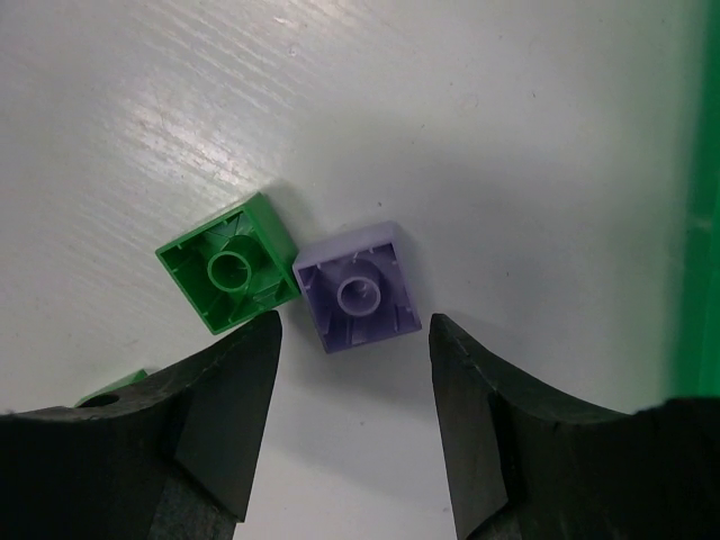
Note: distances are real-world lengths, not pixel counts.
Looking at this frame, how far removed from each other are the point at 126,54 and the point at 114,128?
2.3 centimetres

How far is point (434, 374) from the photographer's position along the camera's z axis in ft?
0.44

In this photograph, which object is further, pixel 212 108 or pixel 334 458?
pixel 334 458

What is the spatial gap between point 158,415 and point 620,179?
0.15 meters

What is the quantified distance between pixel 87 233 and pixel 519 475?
15.3 centimetres

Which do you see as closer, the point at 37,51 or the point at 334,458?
the point at 37,51

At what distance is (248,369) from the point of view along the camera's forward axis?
11.3cm

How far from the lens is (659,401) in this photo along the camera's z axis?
0.17m

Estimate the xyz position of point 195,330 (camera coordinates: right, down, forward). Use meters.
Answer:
(-0.065, 0.023, 0.164)

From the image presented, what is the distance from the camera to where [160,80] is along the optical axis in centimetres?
13.2

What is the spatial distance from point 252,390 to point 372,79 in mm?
96

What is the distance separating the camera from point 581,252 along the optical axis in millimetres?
152

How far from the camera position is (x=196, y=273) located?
0.470ft

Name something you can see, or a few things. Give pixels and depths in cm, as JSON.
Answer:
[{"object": "light purple lego", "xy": [359, 289], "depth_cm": 14.0}, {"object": "green lego", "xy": [227, 275], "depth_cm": 14.3}]

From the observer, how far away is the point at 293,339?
0.541ft

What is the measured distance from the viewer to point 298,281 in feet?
0.43

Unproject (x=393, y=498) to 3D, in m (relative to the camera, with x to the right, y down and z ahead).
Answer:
(0.011, 0.102, 0.195)

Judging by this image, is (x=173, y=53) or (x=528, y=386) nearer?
(x=528, y=386)
